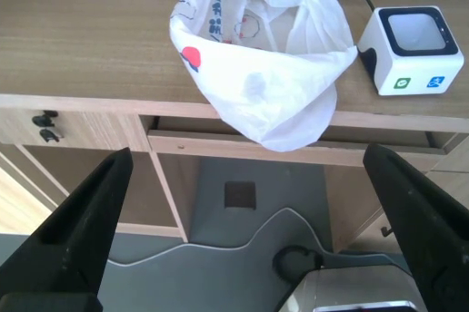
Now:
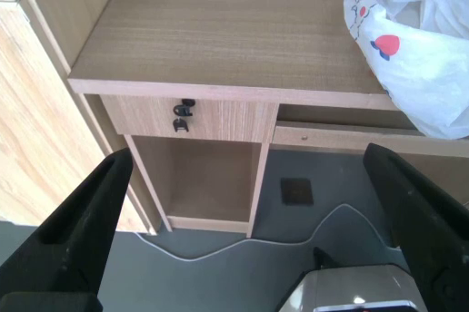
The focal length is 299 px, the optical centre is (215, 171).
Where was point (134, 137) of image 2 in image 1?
[27, 147]
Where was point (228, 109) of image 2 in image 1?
[92, 119]
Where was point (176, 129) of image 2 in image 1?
[47, 139]
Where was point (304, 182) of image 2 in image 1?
[249, 186]
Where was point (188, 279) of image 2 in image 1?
[121, 284]
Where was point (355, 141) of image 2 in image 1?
[233, 150]
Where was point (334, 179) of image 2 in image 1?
[280, 182]
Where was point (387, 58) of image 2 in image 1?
[196, 70]
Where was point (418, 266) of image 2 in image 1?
on the gripper
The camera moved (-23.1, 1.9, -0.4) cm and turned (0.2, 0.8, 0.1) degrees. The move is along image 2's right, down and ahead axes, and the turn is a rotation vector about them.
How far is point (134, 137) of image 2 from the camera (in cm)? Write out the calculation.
Match in image 1: (27, 147)
Lens distortion: small
Without the rotation = (27, 147) rotated by (-0.2, -0.8, -0.1) degrees = (21, 148)
Disparity in x = 21 - 134 = -113 px
Pixels from centre = 21 - 215 = -194 px
Depth = (focal length * move right - pixels from centre * move ahead) / disparity = (299 * (-23.1) - (-194) * (-0.4)) / (-113) = (-6906.9 - 77.6) / (-113) = -6984.5 / (-113) = 61.8 cm
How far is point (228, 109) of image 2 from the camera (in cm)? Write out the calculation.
Match in image 1: (92, 119)
Lens distortion: small
Without the rotation = (92, 119) rotated by (-0.2, -0.8, -0.1) degrees = (87, 120)
Disparity in x = 87 - 228 = -141 px
Pixels from centre = 87 - 215 = -128 px
Depth = (focal length * move right - pixels from centre * move ahead) / disparity = (299 * (-23.1) - (-128) * (-0.4)) / (-141) = (-6906.9 - 51.2) / (-141) = -6958.1 / (-141) = 49.3 cm
